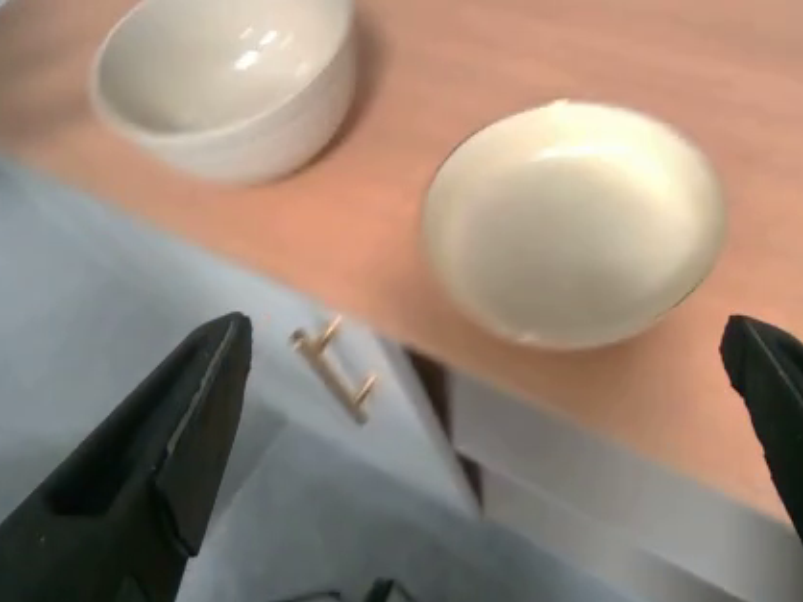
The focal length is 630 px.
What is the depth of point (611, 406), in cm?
25.4
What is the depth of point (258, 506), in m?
1.103
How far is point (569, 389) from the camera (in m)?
0.260
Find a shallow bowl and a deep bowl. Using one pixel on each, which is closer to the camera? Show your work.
Shallow bowl: at (573, 220), depth ≈ 29.9 cm
Deep bowl: at (227, 81), depth ≈ 38.8 cm
Depths: 29.9 < 38.8
Closer: shallow bowl
